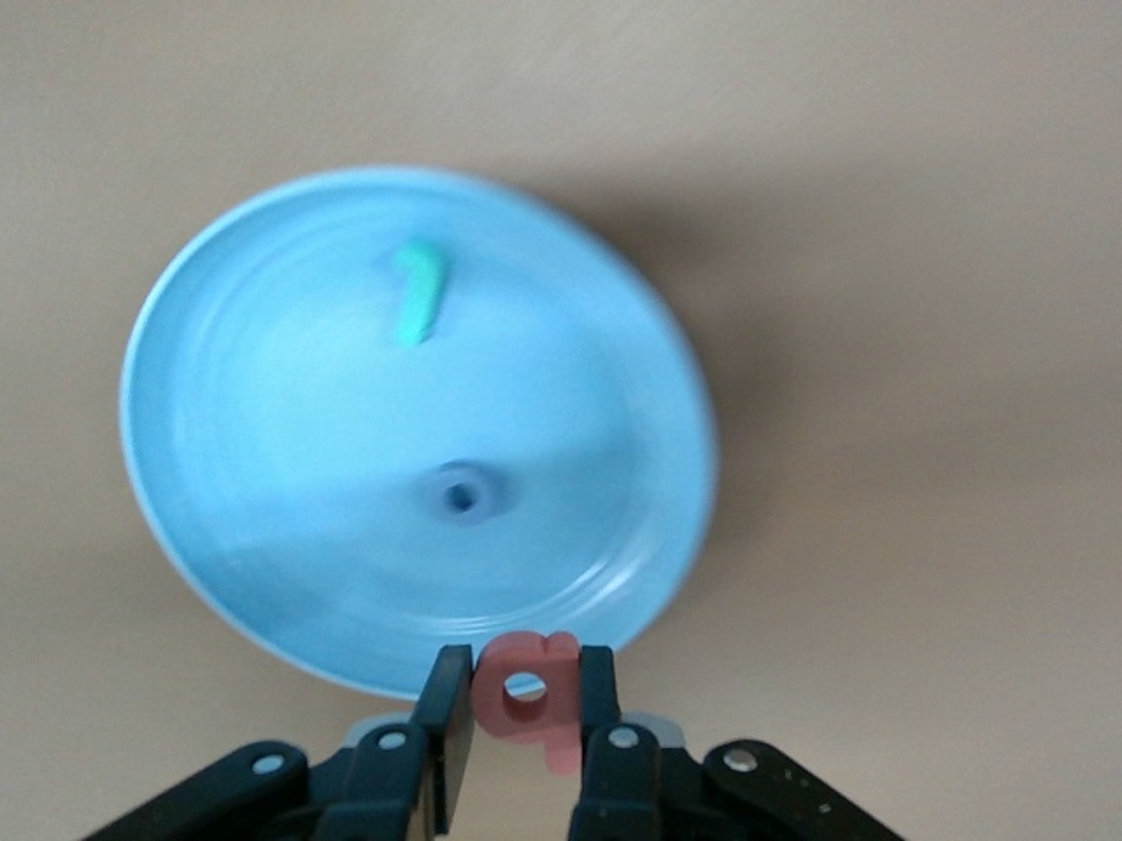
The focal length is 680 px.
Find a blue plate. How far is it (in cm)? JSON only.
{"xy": [395, 456], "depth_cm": 24.6}
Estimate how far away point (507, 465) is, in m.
0.245
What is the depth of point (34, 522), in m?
0.270
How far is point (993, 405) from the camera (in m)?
0.237
